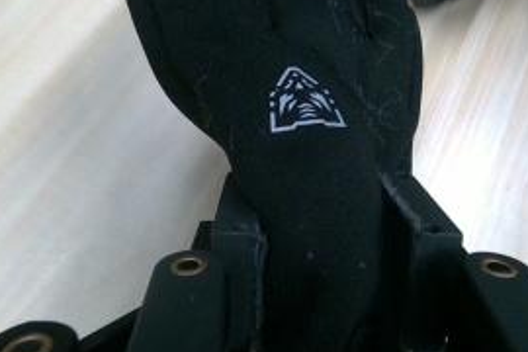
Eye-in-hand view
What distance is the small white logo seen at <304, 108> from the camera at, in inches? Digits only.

3.4

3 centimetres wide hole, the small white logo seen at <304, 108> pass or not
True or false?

True

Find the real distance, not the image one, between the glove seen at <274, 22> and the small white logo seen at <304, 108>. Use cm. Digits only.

2.3

